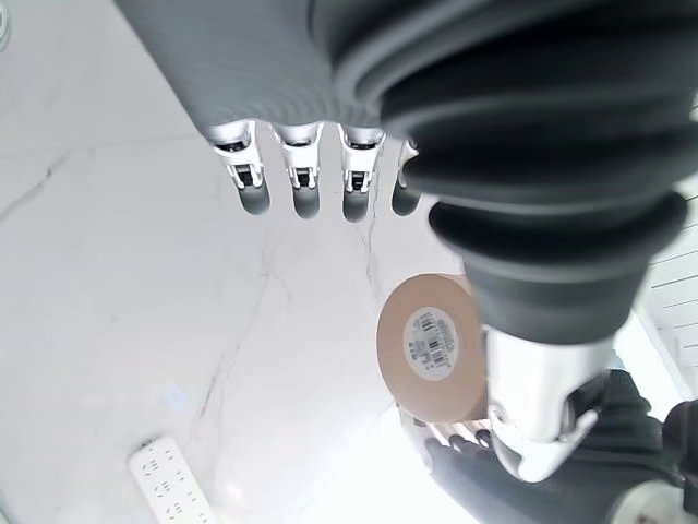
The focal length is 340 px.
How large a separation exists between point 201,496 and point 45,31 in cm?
90.6

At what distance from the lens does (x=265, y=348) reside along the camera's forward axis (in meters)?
0.72

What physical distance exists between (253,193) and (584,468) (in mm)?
310

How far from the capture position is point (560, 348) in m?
0.12

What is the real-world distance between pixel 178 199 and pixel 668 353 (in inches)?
75.85

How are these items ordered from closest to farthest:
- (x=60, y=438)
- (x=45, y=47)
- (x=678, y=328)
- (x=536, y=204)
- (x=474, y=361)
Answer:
(x=536, y=204) < (x=474, y=361) < (x=60, y=438) < (x=45, y=47) < (x=678, y=328)

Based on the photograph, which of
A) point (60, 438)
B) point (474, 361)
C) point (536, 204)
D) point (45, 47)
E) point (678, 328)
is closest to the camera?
point (536, 204)

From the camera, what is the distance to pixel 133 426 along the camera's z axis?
0.56 metres

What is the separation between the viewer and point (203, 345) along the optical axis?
25.73 inches

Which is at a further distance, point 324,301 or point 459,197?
point 324,301

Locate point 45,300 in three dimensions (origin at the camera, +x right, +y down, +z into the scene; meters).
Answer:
(-0.487, 0.032, 0.541)

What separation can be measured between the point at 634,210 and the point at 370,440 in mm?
838

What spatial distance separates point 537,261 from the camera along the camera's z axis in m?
0.07

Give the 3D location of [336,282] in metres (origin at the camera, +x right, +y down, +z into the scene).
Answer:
(-0.049, 0.004, 0.877)

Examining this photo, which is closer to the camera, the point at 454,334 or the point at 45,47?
the point at 454,334

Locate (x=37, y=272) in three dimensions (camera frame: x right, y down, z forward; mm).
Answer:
(-504, -13, 546)

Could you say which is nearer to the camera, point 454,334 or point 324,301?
point 454,334

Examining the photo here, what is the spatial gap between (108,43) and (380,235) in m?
0.75

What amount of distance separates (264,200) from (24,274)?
0.59m

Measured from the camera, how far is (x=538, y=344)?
11.2 centimetres

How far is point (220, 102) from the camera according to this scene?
0.261 feet

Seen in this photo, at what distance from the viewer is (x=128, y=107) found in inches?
27.54

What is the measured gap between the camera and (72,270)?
1.879ft
